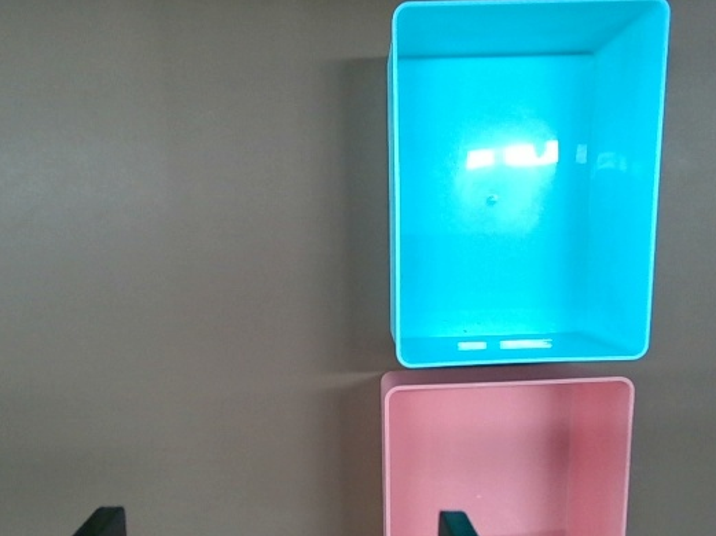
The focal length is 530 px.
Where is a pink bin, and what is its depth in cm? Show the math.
Pixel: (521, 454)
Edges: (385, 513), (626, 510)
Size in pixels = √((626 - 385)² + (513 - 510)²) = 241 px
Real size ≈ 25.3 cm
Depth = focal length · real size / size in pixels = 530 · 25.3 / 241 = 55.6 cm
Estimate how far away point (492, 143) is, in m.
0.566
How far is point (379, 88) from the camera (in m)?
0.555
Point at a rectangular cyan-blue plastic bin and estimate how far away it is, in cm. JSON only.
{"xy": [528, 101], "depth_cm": 55.9}
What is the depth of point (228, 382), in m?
0.597
